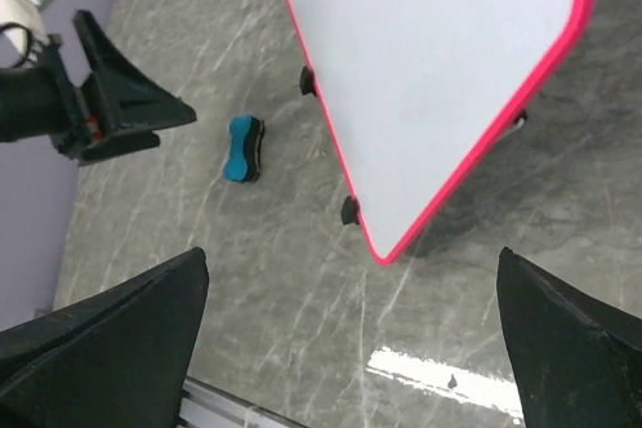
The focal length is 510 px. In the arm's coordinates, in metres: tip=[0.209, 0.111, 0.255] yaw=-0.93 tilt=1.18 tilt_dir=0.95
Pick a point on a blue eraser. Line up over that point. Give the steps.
Blue eraser: pixel (246, 130)
Spot straight below the gripper: (579, 286)
Error right in the picture ≈ -0.319 m
Error up in the picture ≈ 0.168 m
Picture right, in the arm's axes = (cos(yaw), sin(yaw)) = (cos(-0.93), sin(-0.93)) = (0.598, -0.802)
Picture up, in the arm's axes = (-sin(yaw), cos(yaw)) = (0.802, 0.598)
Move = error right · picture right + error up · picture up = -0.319 · (0.598, -0.802) + 0.168 · (0.802, 0.598) = (-0.056, 0.356) m
New position = tip + move = (0.209, 0.111) + (-0.056, 0.356) = (0.153, 0.467) m
Distance to move = √((-0.056)² + 0.356²) = 0.360 m
Lined up already (within 0.02 m)? 0.360 ≥ 0.02, so no
